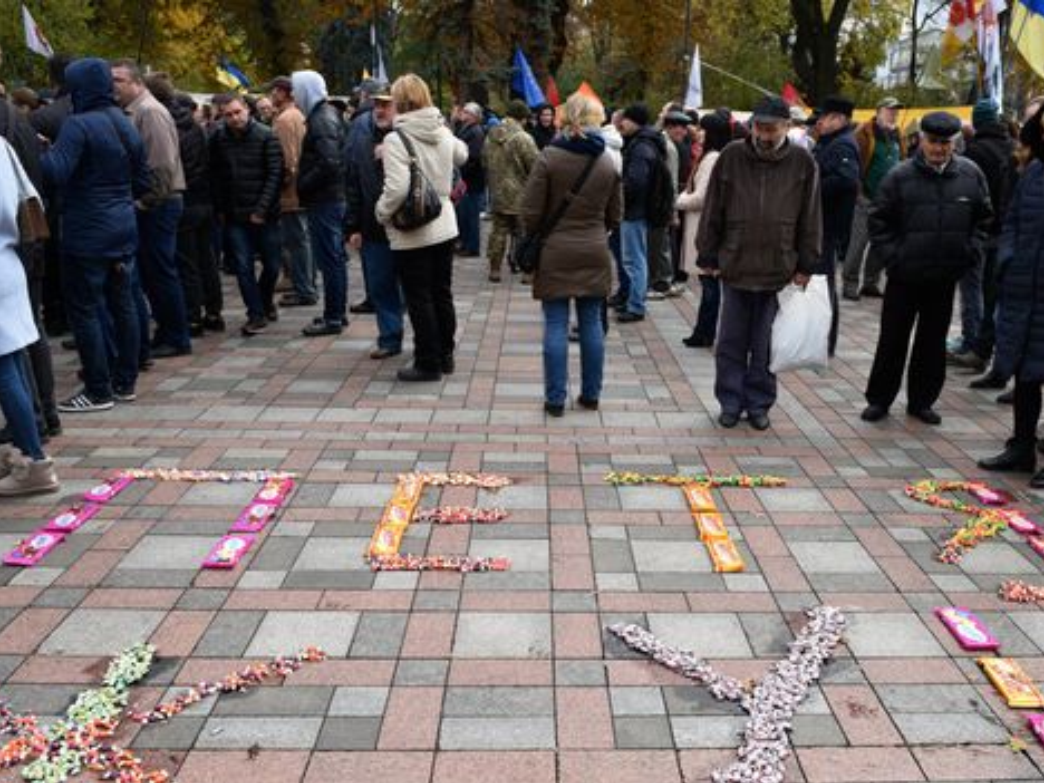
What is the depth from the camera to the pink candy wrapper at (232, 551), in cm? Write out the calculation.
Opposite edges: (202, 566), (255, 534)
Actual size across the line of sight ≈ 27.4 cm
Size in the image = √((255 - 202)² + (566 - 534)²) = 62 px
Focal length ≈ 1050 px
Depth = focal length × actual size / size in the image = 1050 × 27.4 / 62 = 464.0 cm
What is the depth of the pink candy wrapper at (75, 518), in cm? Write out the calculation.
Opposite edges: (49, 531), (97, 504)
Actual size across the line of sight ≈ 26.0 cm
Size in the image = √((97 - 49)² + (531 - 504)²) = 55 px
Depth = focal length × actual size / size in the image = 1050 × 26.0 / 55 = 496.4 cm
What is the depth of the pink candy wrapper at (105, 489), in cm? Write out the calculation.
Opposite edges: (89, 501), (127, 477)
Actual size across the line of sight ≈ 23.3 cm
Size in the image = √((127 - 89)² + (501 - 477)²) = 45 px
Depth = focal length × actual size / size in the image = 1050 × 23.3 / 45 = 543.7 cm
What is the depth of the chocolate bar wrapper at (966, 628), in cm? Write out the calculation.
Opposite edges: (934, 609), (998, 647)
Actual size across the line of sight ≈ 28.9 cm
Size in the image = √((998 - 934)² + (647 - 609)²) = 74 px
Depth = focal length × actual size / size in the image = 1050 × 28.9 / 74 = 410.1 cm
